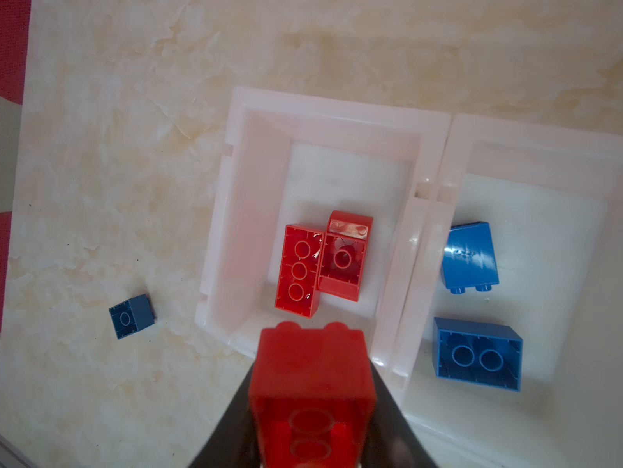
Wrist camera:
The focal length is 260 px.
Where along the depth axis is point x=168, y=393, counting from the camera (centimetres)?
Close to 28.8cm.
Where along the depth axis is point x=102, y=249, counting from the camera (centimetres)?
Close to 30.3cm.
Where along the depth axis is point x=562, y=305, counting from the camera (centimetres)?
Close to 17.5cm.
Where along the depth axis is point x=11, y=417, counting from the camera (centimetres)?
Close to 37.8cm.
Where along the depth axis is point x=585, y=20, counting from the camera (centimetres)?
Close to 16.2cm.
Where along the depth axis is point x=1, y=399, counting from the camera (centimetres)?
Close to 38.2cm.
